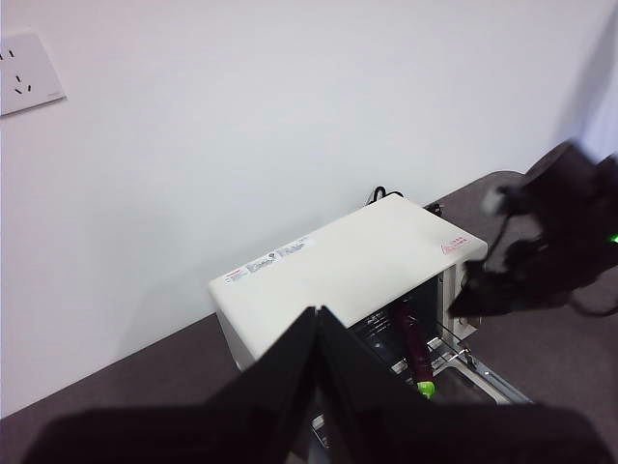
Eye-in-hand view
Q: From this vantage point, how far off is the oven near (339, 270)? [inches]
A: approximately 24.5 in
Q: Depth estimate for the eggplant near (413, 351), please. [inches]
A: approximately 23.7 in
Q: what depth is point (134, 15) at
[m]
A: approximately 0.614 m
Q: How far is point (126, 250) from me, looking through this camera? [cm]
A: approximately 75.5 cm
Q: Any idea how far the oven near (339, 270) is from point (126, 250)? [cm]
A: approximately 38.1 cm
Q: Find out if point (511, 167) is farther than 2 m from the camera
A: no
